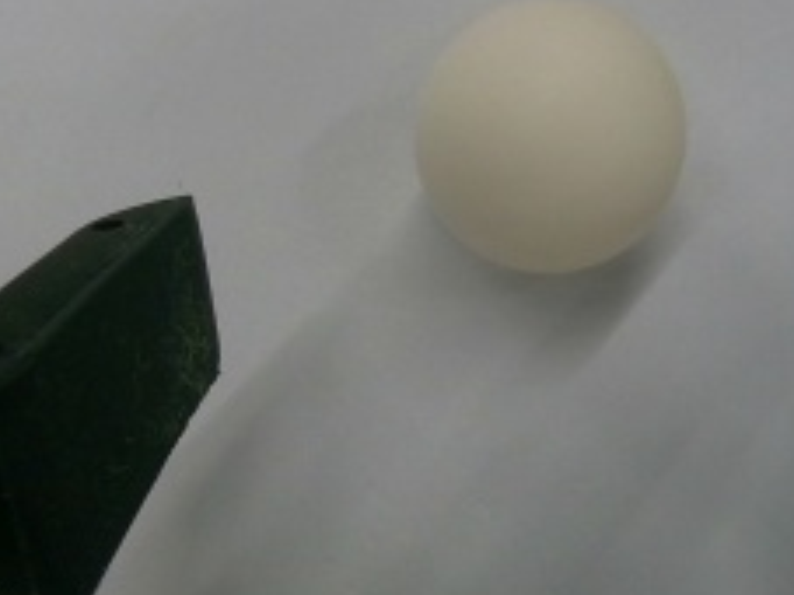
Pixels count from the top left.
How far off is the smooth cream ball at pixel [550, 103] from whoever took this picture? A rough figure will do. 4 in.
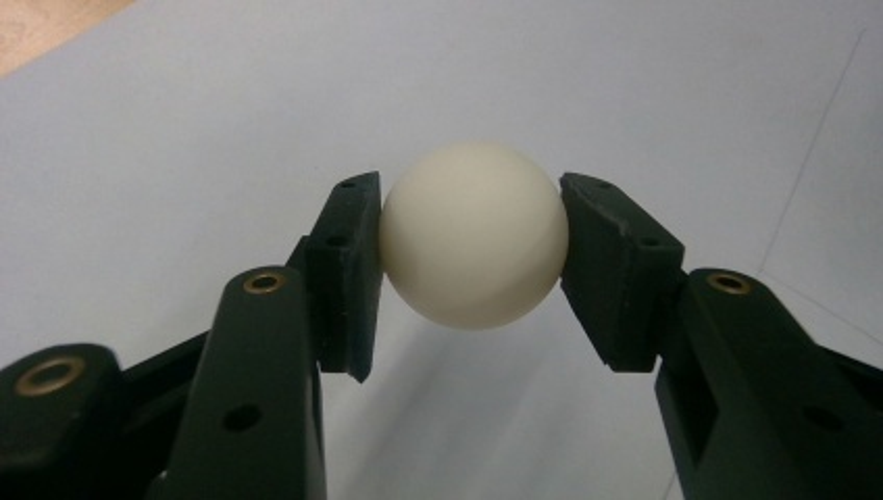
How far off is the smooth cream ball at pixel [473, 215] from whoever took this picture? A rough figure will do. 4 in.
